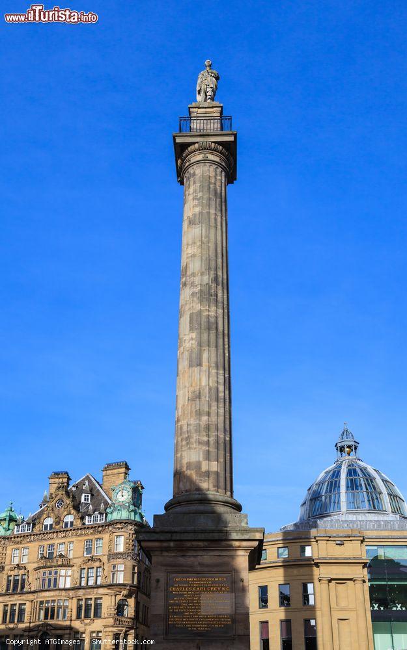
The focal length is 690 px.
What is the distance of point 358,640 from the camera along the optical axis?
187ft

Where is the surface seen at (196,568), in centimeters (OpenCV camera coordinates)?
(-22, 808, 2300)

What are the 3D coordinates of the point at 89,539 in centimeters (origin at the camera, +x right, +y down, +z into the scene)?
(-1106, 2088, 6731)

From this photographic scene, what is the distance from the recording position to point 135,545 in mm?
65688

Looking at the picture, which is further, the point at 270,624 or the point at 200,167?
the point at 270,624

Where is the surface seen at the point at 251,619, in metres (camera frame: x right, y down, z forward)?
(4.25, 26.40, 62.03)

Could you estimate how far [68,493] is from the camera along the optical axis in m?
71.5

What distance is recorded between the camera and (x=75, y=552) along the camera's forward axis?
220 ft

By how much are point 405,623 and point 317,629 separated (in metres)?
7.87

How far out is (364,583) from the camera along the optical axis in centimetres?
5962

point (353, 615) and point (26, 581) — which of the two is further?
point (26, 581)

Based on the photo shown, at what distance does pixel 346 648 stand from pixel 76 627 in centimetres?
2393

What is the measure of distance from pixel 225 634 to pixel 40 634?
158 feet

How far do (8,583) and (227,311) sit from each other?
2069 inches

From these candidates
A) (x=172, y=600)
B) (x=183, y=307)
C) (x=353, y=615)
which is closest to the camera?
(x=172, y=600)

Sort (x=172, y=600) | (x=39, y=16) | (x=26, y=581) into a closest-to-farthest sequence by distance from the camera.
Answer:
(x=172, y=600), (x=39, y=16), (x=26, y=581)

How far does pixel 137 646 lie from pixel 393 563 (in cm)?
2440

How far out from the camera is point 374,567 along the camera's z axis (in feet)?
200

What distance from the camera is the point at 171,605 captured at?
22.5 meters

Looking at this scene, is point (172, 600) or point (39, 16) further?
point (39, 16)

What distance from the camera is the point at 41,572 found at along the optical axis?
221ft

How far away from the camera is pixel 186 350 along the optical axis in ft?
90.8

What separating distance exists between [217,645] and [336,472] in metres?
56.8
